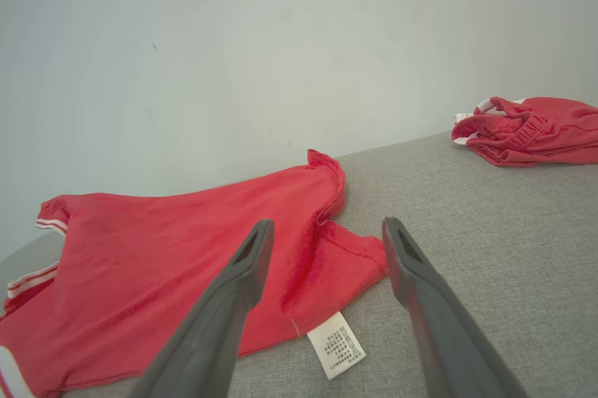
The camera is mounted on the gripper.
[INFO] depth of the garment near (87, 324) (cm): 21
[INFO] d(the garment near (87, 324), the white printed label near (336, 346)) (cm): 21
